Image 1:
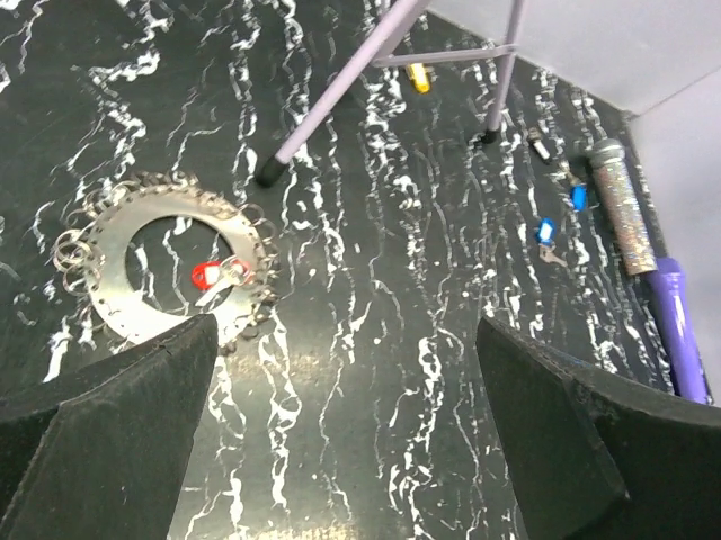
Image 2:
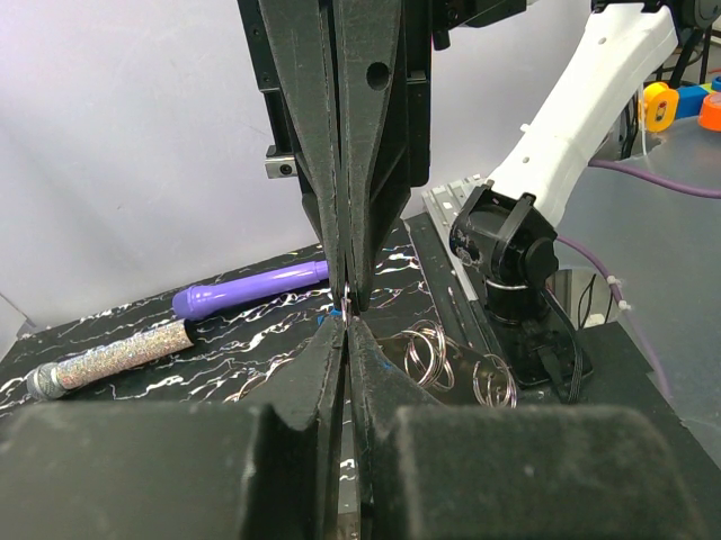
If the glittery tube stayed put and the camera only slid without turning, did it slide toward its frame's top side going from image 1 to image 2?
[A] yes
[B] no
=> [A]
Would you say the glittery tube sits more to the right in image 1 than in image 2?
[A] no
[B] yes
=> [B]
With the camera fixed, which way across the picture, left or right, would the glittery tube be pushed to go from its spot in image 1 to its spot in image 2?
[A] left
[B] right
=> [A]
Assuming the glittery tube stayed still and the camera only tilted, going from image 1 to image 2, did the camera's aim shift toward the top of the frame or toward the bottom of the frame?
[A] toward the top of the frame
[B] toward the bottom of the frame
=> [A]
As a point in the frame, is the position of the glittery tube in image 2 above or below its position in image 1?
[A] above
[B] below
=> [B]
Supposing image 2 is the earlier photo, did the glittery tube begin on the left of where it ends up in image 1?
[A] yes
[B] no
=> [A]
